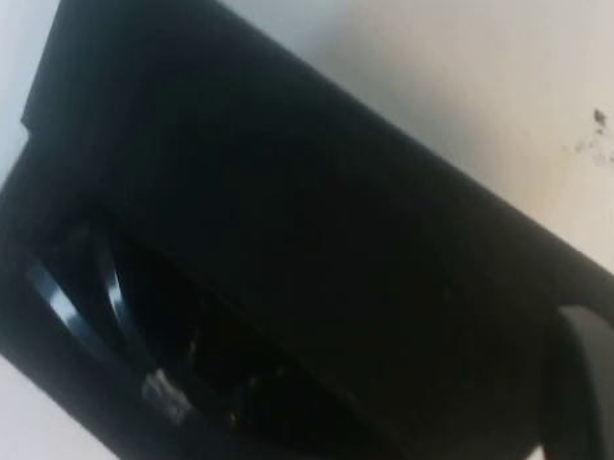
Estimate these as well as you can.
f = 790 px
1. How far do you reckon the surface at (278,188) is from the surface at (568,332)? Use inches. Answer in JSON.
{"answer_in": 4.3}
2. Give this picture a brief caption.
Black object on a pale surface
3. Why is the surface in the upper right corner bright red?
It isn't red; that surface is a pale off-white with a few dark specks.
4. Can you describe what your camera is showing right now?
A large black object with a dark, shiny recess lies diagonally across a pale, slightly marked surface, with part of a dark grey shape at the lower right edge.
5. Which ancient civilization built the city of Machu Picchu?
The Inca built Machu Picchu in the 15th century.
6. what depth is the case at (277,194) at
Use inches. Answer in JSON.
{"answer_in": 8.1}
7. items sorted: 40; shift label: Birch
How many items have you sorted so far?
40 items
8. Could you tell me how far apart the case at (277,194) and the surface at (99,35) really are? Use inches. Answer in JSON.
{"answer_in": 2.7}
